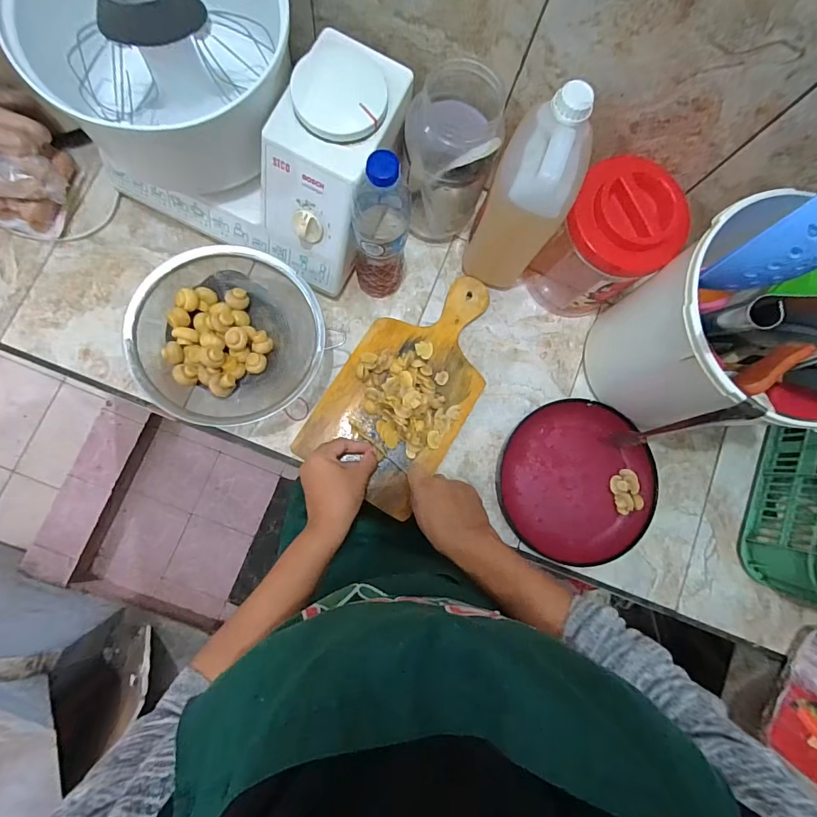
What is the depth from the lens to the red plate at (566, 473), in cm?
60.5
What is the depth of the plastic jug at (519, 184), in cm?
53.6
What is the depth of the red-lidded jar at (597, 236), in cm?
56.8
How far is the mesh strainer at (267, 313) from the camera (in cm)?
54.4
